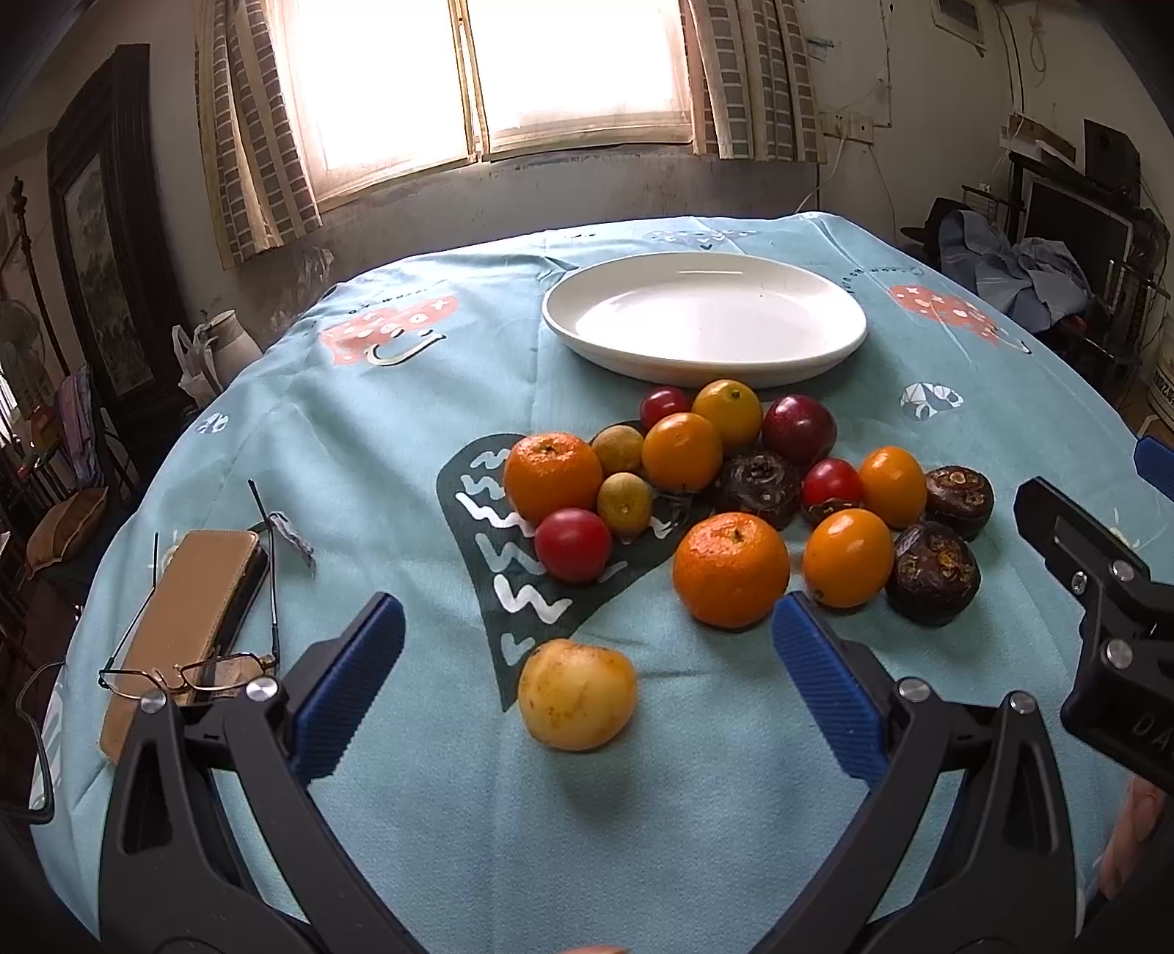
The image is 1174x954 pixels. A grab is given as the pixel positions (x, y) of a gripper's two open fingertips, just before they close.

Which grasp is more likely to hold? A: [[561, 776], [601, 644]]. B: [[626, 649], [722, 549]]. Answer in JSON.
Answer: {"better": "A", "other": "misses"}

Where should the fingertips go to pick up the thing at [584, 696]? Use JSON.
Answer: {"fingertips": [[497, 736], [663, 669]]}

